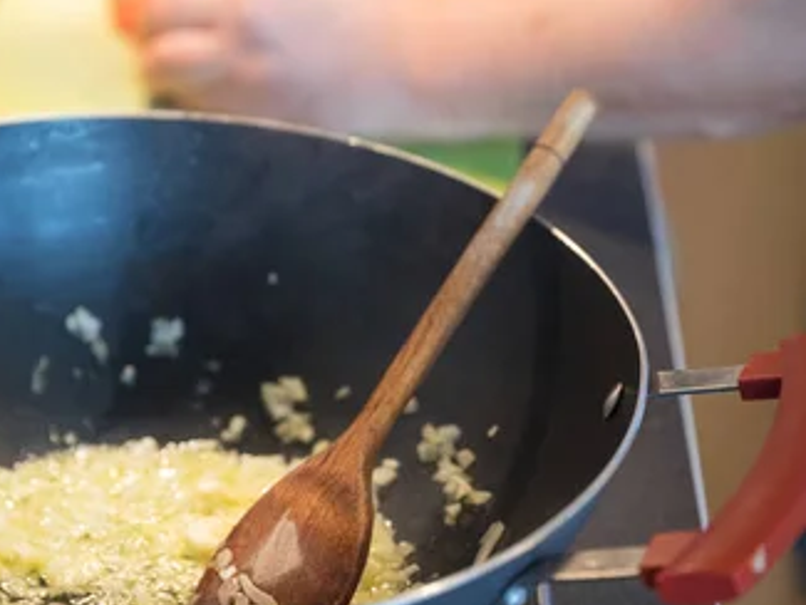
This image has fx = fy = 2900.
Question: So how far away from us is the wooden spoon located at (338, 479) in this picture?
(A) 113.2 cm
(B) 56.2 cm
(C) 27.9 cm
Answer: A

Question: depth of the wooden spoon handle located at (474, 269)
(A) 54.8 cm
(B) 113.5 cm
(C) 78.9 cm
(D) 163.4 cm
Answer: B

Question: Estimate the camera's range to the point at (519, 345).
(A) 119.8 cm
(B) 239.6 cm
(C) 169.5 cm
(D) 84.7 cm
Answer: A

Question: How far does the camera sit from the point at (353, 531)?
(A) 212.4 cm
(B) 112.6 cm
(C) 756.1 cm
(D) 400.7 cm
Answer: B

